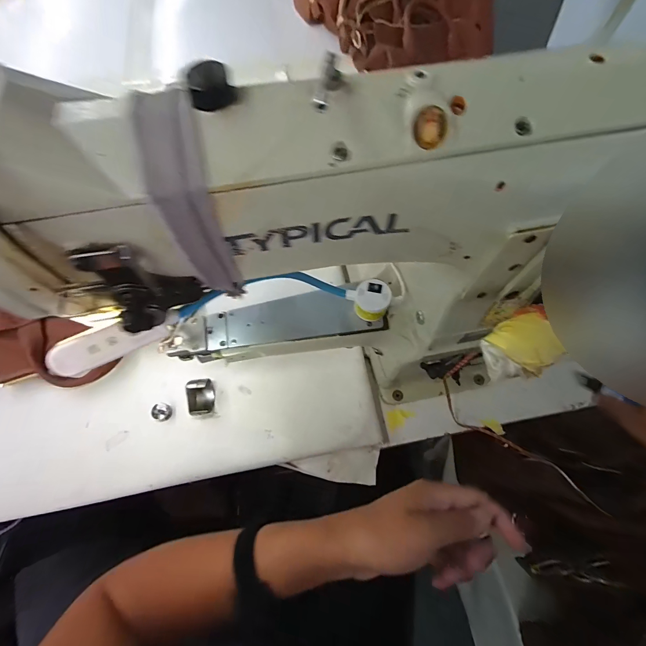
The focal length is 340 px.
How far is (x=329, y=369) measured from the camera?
491 millimetres

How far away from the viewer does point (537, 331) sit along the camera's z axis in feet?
0.77

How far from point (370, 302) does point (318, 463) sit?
247 millimetres

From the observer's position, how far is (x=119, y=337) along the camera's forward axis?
24.1 cm

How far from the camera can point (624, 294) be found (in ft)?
1.26

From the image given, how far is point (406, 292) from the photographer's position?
376mm

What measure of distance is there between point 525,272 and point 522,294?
0.102ft

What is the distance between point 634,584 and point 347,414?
37.0cm

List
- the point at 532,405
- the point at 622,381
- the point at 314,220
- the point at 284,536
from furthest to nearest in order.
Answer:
the point at 532,405, the point at 622,381, the point at 284,536, the point at 314,220

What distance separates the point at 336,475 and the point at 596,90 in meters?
0.45

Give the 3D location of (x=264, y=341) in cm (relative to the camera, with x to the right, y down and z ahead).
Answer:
(-6.4, 2.0, 37.1)

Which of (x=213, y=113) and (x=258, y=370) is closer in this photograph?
(x=213, y=113)

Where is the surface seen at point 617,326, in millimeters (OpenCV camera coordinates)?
(340, 4, 396)

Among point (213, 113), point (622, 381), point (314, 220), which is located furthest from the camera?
point (622, 381)

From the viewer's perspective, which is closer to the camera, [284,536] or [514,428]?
[284,536]

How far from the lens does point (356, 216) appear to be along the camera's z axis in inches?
7.35

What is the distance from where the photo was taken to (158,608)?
30.2 centimetres

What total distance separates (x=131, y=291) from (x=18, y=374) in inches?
16.72

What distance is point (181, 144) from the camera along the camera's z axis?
0.488 feet

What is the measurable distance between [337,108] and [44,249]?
0.15 metres

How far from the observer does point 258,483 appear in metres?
0.92

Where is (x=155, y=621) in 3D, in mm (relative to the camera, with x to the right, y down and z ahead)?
(-145, 258, 296)

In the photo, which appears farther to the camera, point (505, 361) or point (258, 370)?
point (258, 370)
